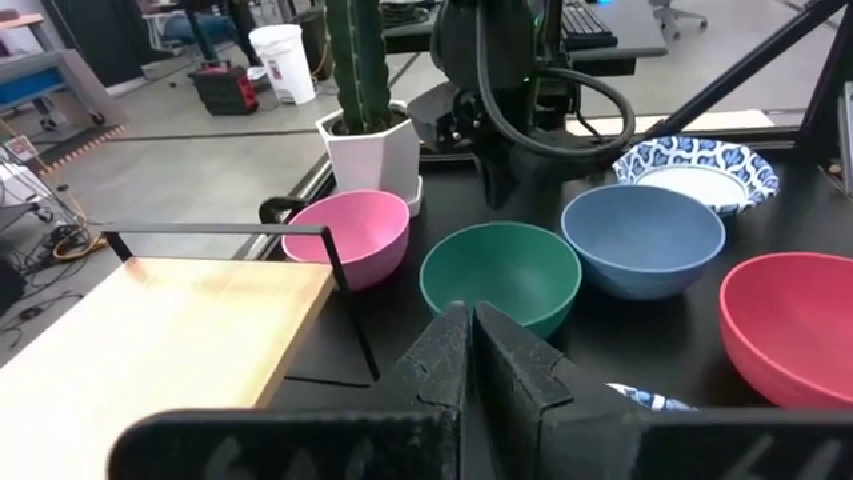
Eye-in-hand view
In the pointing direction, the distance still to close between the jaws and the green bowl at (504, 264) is 33.9cm.
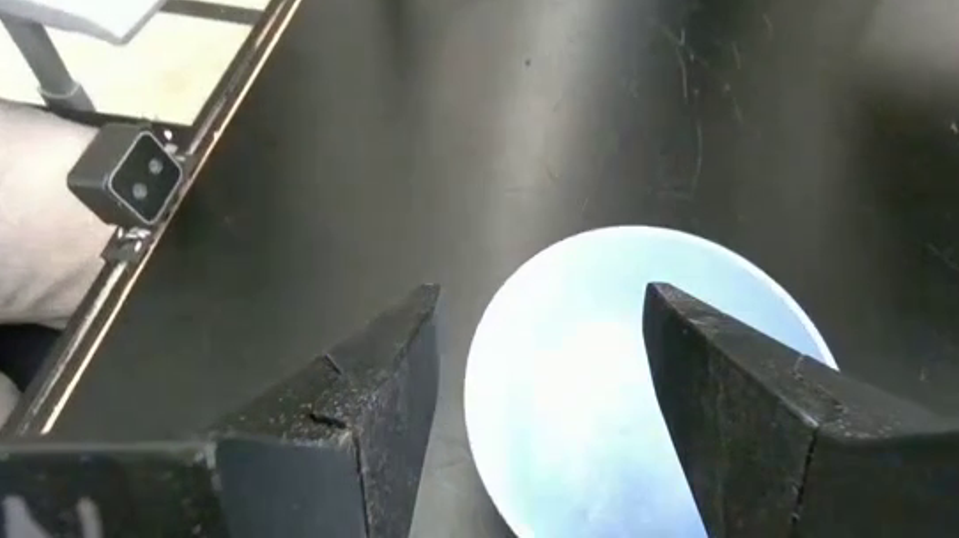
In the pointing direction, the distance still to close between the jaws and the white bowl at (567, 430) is 13.1cm.
